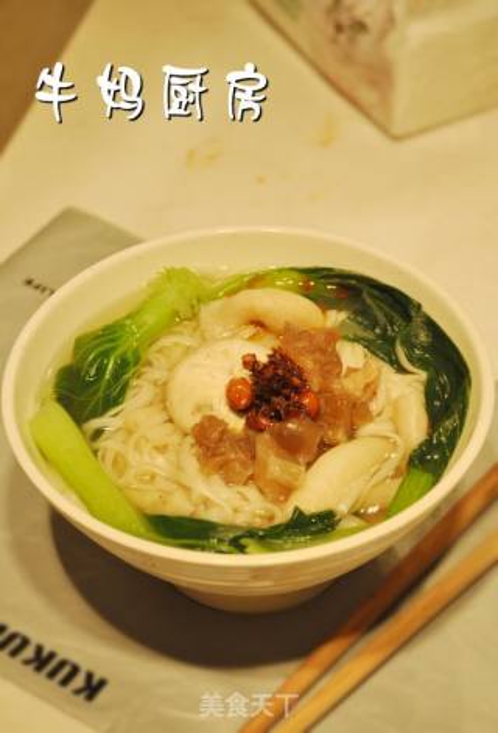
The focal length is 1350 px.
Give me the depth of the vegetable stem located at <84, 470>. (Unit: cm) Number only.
44.6

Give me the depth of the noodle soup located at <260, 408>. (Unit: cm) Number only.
44.7

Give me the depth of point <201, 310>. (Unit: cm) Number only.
51.4

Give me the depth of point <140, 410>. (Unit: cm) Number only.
47.6

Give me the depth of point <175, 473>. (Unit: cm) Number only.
45.7

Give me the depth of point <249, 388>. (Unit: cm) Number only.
45.0

